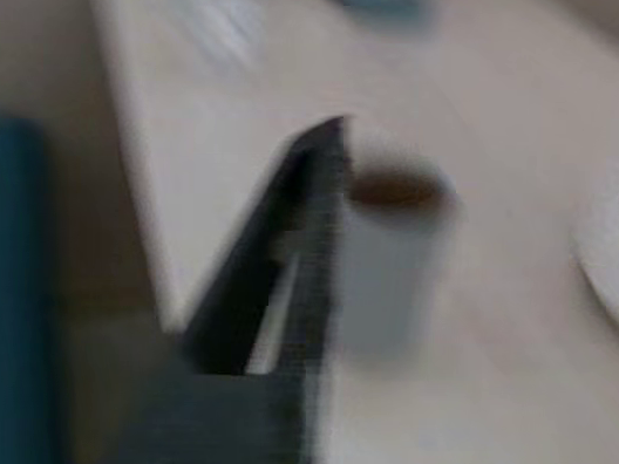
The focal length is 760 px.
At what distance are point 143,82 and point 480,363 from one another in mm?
440

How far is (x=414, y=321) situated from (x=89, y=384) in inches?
41.94

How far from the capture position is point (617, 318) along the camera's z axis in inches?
20.67

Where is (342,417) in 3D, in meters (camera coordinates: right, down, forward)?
(0.020, 0.104, 0.439)

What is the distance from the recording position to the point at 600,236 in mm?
517

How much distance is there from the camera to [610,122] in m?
0.790

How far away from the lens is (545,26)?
102.5 centimetres

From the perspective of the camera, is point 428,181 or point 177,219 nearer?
point 428,181

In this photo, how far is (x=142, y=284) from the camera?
1576 mm

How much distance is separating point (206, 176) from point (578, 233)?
1.004 ft

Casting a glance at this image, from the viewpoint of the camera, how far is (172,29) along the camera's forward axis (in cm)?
87.0

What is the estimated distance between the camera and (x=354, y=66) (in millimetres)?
841

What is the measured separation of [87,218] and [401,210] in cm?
111.7

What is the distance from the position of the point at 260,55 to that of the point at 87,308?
888 millimetres

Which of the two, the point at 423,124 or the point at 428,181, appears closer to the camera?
the point at 428,181

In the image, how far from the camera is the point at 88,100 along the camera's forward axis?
133.8 centimetres

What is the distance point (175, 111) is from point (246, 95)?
77mm

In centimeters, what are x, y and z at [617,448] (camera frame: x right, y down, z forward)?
(17.8, 12.6, 43.1)

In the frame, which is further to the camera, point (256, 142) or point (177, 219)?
point (256, 142)

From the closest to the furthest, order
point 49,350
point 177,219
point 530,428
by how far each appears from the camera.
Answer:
point 530,428 < point 177,219 < point 49,350

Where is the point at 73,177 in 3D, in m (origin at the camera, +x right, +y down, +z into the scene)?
(-0.410, -0.099, 1.420)

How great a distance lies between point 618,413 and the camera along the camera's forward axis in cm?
45.3

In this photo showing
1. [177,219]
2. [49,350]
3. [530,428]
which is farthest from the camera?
[49,350]
